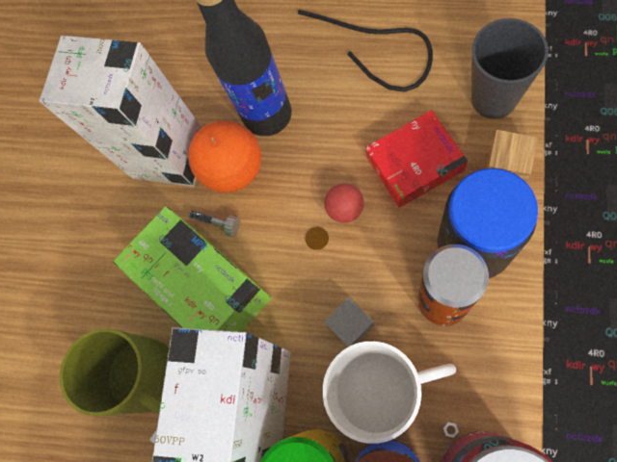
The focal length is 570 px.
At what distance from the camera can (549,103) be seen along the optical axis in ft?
5.353

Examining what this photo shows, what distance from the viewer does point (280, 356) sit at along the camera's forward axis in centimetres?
54.5

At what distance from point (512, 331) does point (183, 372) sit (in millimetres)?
333

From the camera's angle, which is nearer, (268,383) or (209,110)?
(268,383)

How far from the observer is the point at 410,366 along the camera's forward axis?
1.581 feet

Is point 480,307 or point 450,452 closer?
point 450,452

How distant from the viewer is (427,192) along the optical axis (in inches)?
24.55

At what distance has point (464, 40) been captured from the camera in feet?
2.194

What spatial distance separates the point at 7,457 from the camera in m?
0.611

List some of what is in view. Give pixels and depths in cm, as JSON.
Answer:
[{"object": "block", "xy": [512, 153], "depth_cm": 57.8}, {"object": "can", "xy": [451, 284], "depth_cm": 45.9}, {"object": "box", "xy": [415, 158], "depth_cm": 60.7}, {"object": "coin", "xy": [316, 238], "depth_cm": 62.6}]

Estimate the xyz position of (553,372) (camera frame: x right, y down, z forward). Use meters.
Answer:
(0.625, 0.360, 1.429)

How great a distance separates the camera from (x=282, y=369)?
56.1 cm

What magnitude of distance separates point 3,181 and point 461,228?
54.8 cm

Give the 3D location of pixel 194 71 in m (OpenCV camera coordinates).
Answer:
(-0.140, -0.196, 0.711)

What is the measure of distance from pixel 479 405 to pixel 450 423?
0.114 feet

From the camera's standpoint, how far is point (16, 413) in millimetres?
623

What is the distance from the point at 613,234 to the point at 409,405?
1196 millimetres
